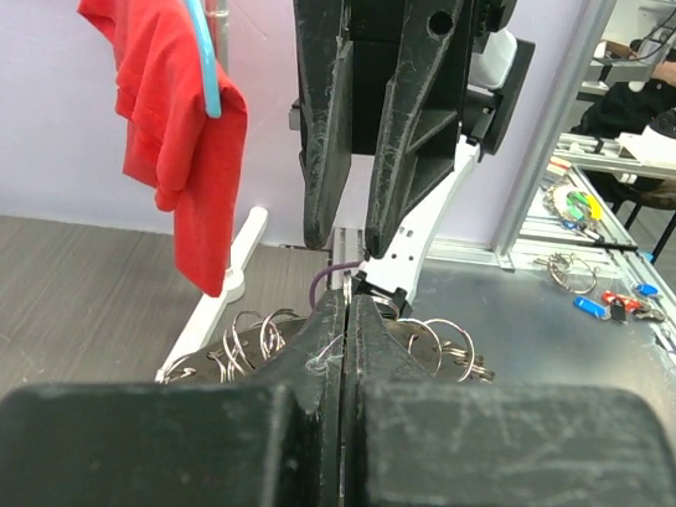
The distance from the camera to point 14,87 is seventy-one centimetres.
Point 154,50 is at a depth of forty-one centimetres.
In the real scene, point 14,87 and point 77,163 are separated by thirteen centimetres, point to point.
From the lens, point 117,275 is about seventy centimetres away.
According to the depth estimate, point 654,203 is one hundred thirty-four centimetres from the camera.
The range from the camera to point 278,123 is seventy-two centimetres.
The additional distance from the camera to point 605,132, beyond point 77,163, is sixty-five centimetres.
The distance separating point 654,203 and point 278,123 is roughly one hundred seventeen centimetres.
